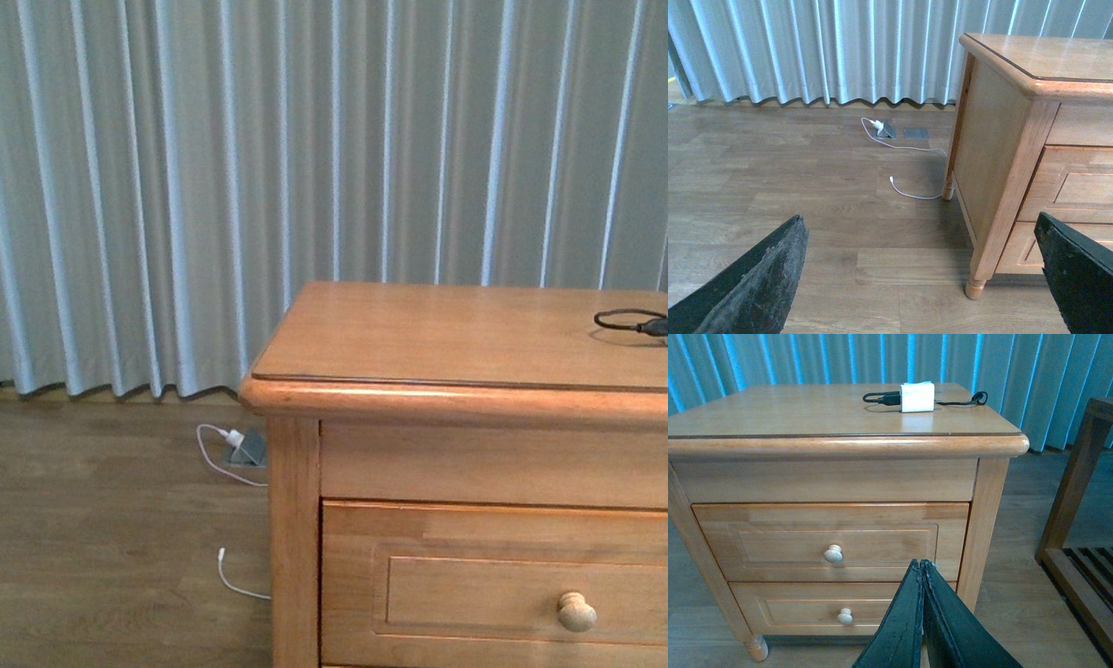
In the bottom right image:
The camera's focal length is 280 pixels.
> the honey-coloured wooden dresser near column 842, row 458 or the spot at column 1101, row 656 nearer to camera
The honey-coloured wooden dresser near column 842, row 458.
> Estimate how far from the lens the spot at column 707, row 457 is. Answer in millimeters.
315 mm.
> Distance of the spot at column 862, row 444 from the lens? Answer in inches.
12.1 in.
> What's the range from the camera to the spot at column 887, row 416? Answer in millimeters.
383 mm.
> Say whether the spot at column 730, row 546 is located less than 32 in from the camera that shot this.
Yes.
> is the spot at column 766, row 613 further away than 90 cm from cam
No.
